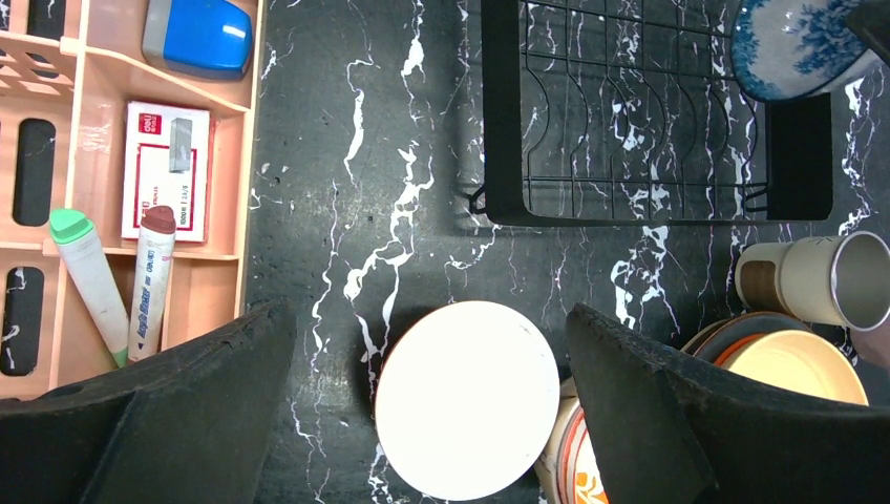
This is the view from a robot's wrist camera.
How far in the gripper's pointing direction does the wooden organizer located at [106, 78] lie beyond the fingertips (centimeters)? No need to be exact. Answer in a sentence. Ignoring sideways offset, the wooden organizer located at [106, 78] is ahead of the fingertips along the approach axis by 10 cm.
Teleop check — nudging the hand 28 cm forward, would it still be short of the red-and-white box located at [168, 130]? Nope.
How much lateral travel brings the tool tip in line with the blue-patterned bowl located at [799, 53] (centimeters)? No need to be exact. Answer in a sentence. Centering the tool tip on the blue-patterned bowl located at [799, 53] calls for a sideways translation of 24 cm to the right.
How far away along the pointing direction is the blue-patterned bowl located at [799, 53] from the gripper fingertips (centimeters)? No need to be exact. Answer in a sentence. Moving straight along its axis, the tool tip reaches the level of the blue-patterned bowl located at [799, 53] after 21 cm.
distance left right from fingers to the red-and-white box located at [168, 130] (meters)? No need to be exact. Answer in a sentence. The left/right displacement of the red-and-white box located at [168, 130] relative to the tool tip is 0.13 m to the left.
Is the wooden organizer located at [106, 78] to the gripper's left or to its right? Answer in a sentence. Aligning the TCP with the wooden organizer located at [106, 78] requires a shift to the left.
